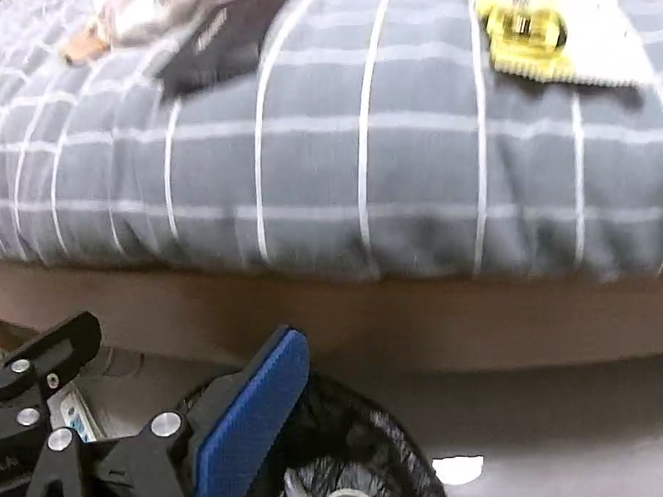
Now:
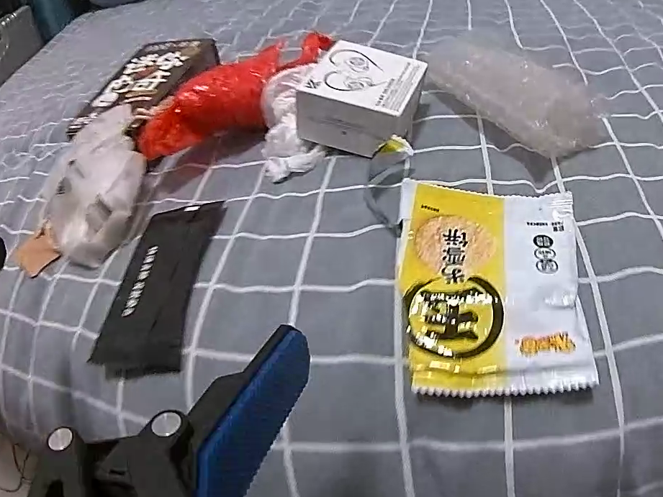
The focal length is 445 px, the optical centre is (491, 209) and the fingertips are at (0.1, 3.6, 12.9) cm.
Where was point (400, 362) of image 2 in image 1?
[479, 58]
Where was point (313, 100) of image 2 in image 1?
out of view
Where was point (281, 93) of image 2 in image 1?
out of view
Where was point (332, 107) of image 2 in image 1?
out of view
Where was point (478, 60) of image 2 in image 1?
out of view
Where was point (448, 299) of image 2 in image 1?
[519, 20]
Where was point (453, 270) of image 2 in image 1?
[521, 6]
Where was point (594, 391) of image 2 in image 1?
[647, 99]
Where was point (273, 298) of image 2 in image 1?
[355, 29]
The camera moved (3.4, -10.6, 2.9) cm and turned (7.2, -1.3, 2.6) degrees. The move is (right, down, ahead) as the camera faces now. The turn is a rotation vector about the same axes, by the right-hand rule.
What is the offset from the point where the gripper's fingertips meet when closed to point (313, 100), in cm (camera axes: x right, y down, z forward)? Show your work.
Same point in image 1: out of view, so can't triangulate
Depth by eye ≈ 25.1 cm
Right of the camera ≈ -10.9 cm
Down from the camera ≈ -6.7 cm
Offset = (right, down, depth) - fingertips = (-10.9, -6.7, 25.1) - (0.1, 3.6, 12.9) = (-11.0, -10.3, 12.2) cm
If I closed now, would that point be between the fingertips? no
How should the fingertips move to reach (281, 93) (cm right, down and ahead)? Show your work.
Same point in image 1: out of view, so can't triangulate
Depth by eye ≈ 27.7 cm
Right of the camera ≈ -14.5 cm
Down from the camera ≈ -8.1 cm
Offset = (right, down, depth) - fingertips = (-14.5, -8.1, 27.7) - (0.1, 3.6, 12.9) = (-14.6, -11.7, 14.8) cm
If I closed now, would that point be between the fingertips? no
